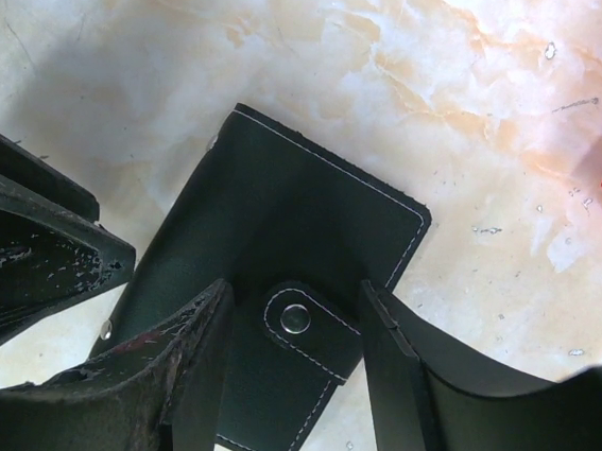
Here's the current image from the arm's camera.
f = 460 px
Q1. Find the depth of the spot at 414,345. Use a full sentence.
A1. Seen from the camera, the spot at 414,345 lies at a depth of 90 mm.

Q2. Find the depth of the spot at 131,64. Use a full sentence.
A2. Seen from the camera, the spot at 131,64 lies at a depth of 158 mm.

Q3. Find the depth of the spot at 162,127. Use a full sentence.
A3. Seen from the camera, the spot at 162,127 lies at a depth of 160 mm.

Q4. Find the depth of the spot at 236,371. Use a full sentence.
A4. Seen from the camera, the spot at 236,371 lies at a depth of 158 mm.

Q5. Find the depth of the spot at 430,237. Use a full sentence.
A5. Seen from the camera, the spot at 430,237 lies at a depth of 169 mm.

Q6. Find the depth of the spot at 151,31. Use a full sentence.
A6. Seen from the camera, the spot at 151,31 lies at a depth of 157 mm.

